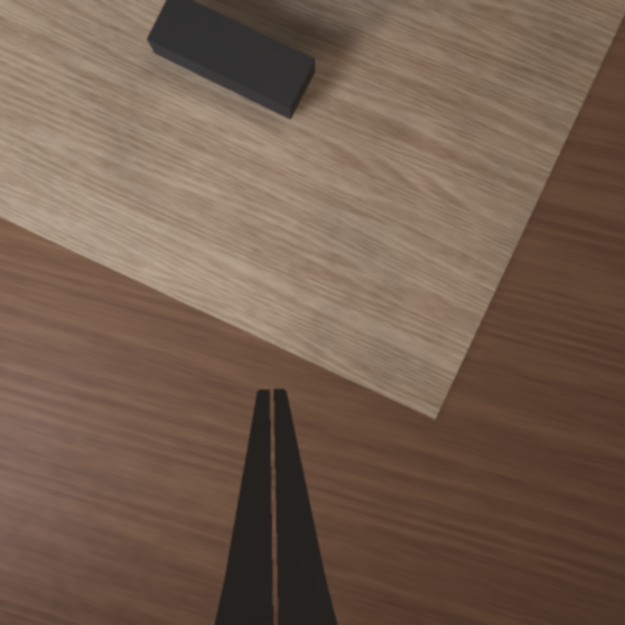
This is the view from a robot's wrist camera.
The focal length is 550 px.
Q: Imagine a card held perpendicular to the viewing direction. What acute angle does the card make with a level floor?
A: 1 deg
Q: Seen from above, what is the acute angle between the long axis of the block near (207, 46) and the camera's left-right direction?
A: 27 deg
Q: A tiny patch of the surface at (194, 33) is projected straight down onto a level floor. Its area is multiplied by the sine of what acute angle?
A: 90 deg
